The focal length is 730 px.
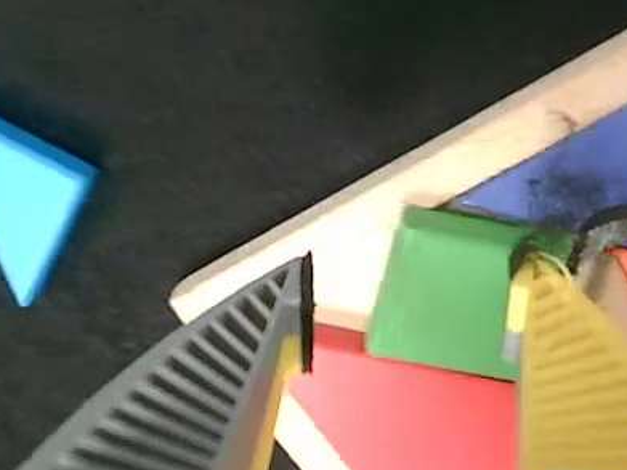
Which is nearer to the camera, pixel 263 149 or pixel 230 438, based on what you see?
pixel 230 438

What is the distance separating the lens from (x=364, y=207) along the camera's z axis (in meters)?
0.14

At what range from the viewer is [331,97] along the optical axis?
13.9 cm

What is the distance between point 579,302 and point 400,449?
0.220 feet

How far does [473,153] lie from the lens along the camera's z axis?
136 millimetres

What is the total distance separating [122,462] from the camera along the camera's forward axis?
0.09 metres

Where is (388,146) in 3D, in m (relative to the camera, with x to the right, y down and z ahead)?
(0.015, -0.018, 0.144)

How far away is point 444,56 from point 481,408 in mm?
76

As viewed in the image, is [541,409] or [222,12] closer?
[541,409]

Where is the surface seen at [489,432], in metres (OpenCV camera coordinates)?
(0.039, 0.043, 0.163)

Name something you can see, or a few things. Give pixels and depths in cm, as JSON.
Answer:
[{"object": "green square", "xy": [436, 295], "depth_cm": 14.7}, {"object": "light blue triangle", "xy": [10, 188], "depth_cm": 14.4}]

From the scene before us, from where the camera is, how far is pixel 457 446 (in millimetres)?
165

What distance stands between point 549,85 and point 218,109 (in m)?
0.06

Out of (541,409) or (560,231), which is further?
(560,231)

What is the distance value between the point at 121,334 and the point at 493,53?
3.99 inches

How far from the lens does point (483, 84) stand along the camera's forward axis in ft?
0.45

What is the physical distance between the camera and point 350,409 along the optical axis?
0.16 meters

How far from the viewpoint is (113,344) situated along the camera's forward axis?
0.559ft
